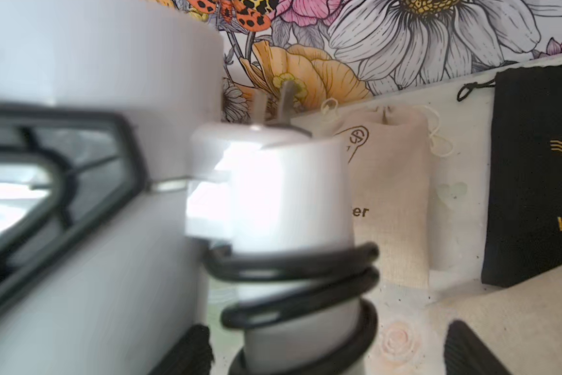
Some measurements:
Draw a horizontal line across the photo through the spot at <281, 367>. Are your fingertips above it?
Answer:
Yes.
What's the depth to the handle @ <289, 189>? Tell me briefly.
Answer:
Somewhere near 3.1 inches.
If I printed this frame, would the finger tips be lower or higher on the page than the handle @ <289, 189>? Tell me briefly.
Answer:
In the frame, the finger tips appear lower than the handle @ <289, 189>.
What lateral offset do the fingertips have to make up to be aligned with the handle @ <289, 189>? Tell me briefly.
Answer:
My estimate is 0.4 inches left.
